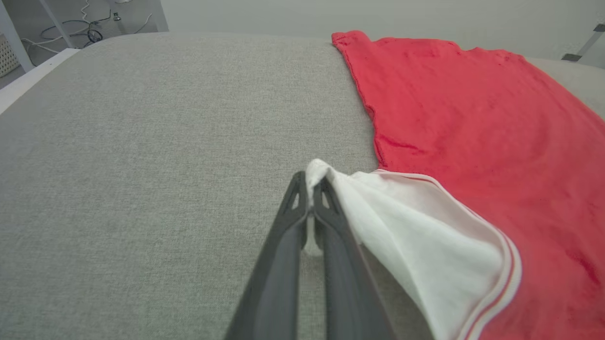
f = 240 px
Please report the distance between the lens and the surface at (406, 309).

0.151 metres

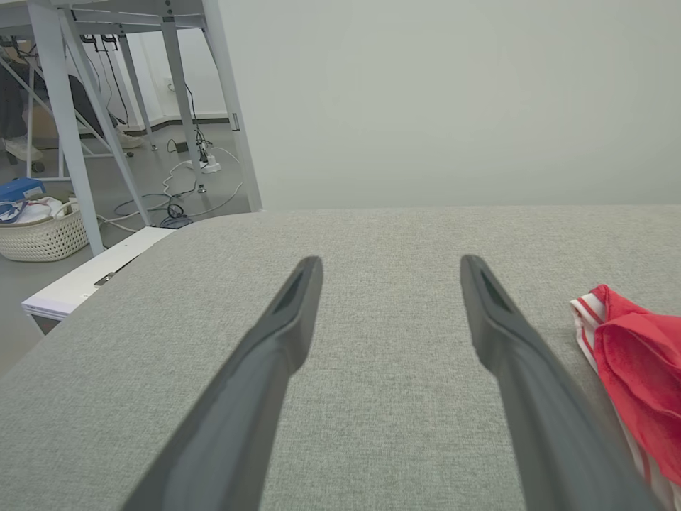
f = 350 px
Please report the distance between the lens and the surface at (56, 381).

0.293 metres

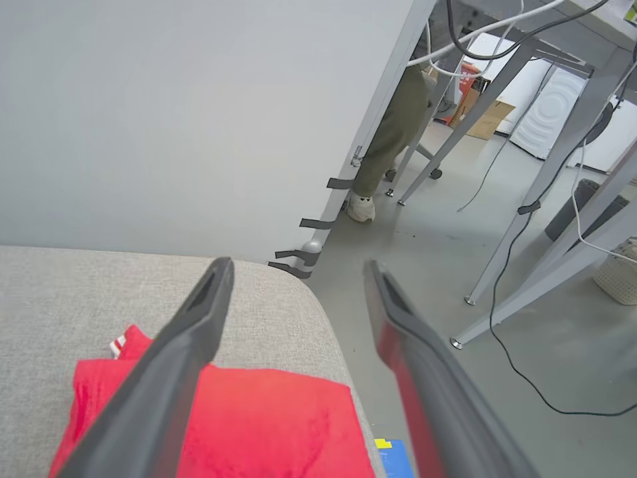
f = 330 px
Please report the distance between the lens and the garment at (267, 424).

0.224 metres

